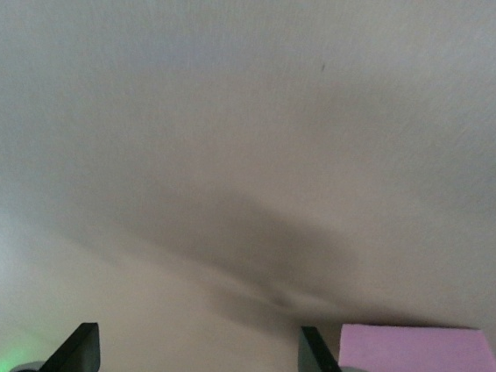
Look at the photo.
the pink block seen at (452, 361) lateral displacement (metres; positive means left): -0.105
